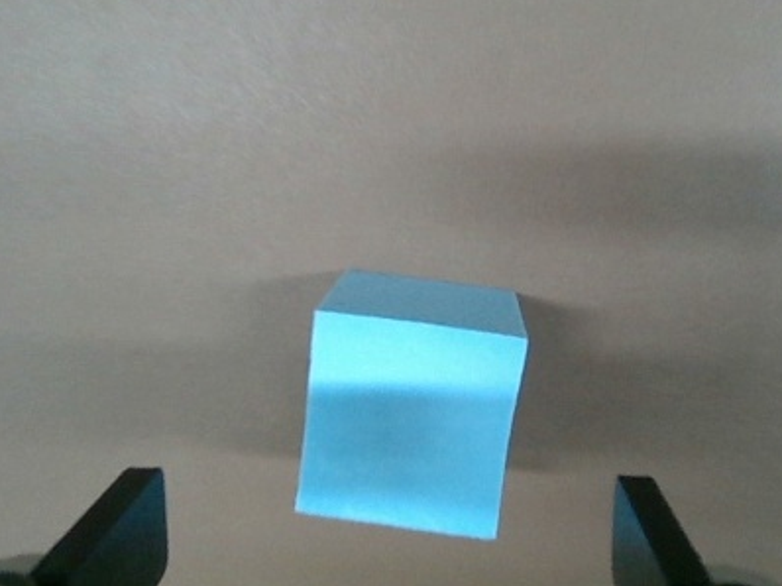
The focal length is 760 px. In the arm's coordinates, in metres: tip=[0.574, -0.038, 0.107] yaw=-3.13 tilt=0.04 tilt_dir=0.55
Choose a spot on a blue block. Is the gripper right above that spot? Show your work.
Blue block: pixel (409, 411)
Spot straight below the gripper: (403, 452)
Error right in the image ≈ 0.001 m
Error up in the image ≈ 0.011 m
Image right, in the arm's axes = (cos(yaw), sin(yaw)) = (cos(-3.13), sin(-3.13)) = (-1.000, -0.012)
Image up, in the arm's axes = (-sin(yaw), cos(yaw)) = (0.012, -1.000)
Move = error right × image right + error up × image up = 0.001 × (-1.000, -0.012) + 0.011 × (0.012, -1.000) = (-0.001, -0.011) m
Target = tip + move = (0.574, -0.038) + (-0.001, -0.011) = (0.573, -0.049) m
Distance to move = √((-0.001)² + (-0.011)²) = 0.011 m
Lined up (within 0.02 m)? 0.011 < 0.02, so yes
